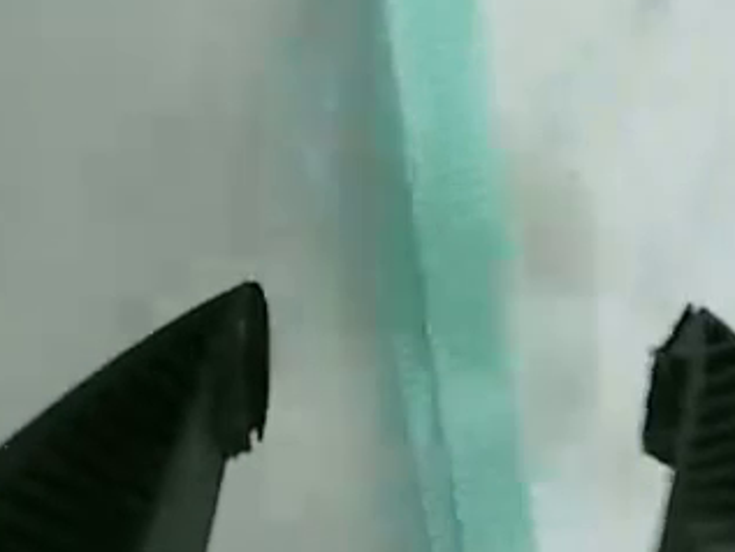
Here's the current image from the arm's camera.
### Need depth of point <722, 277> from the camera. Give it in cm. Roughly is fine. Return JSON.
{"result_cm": 15}

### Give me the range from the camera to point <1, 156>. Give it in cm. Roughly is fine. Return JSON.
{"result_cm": 15}

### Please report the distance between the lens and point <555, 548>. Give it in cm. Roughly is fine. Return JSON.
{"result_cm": 16}

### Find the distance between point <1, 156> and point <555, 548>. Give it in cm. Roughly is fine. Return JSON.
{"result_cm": 10}

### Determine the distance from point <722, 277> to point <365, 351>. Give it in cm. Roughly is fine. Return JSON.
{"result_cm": 5}

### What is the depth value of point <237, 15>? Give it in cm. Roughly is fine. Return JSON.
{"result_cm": 15}

